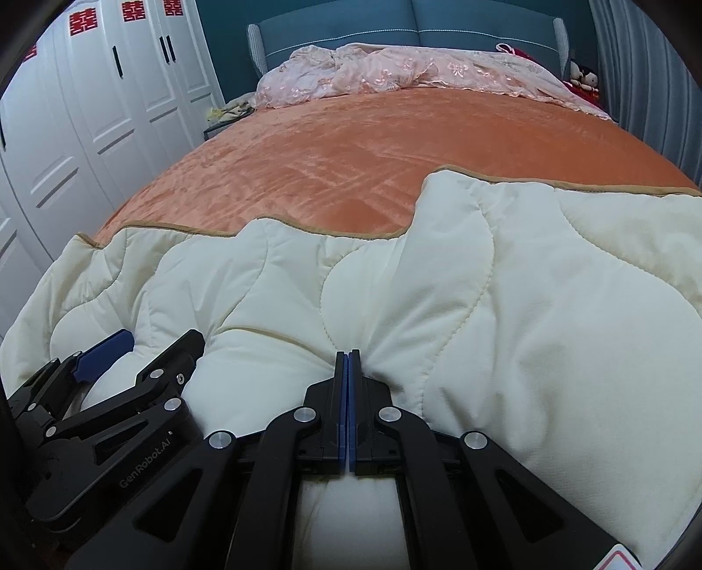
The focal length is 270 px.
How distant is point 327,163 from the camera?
301mm

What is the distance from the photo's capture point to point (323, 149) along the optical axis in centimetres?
35.1

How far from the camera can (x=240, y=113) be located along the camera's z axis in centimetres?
122.2

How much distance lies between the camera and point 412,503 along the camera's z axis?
4.2cm

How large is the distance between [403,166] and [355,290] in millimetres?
194

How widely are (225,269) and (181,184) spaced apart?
42.2 cm

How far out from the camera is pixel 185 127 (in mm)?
1170

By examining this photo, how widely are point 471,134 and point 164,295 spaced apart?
0.421 meters

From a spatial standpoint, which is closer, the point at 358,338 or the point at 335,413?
the point at 335,413

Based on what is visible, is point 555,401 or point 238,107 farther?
point 238,107

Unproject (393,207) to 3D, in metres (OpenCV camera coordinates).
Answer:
(0.032, -0.069, 0.206)

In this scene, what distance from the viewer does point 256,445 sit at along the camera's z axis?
63mm

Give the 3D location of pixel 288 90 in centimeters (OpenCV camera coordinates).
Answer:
(-27.7, -87.5, 89.7)

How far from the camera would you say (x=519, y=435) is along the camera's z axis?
0.195 feet

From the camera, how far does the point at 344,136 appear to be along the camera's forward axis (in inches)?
15.08

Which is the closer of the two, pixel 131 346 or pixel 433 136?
pixel 131 346

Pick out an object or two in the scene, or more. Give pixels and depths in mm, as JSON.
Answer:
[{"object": "quilt", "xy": [527, 307], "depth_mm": 76}]

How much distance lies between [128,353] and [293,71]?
51.62 inches
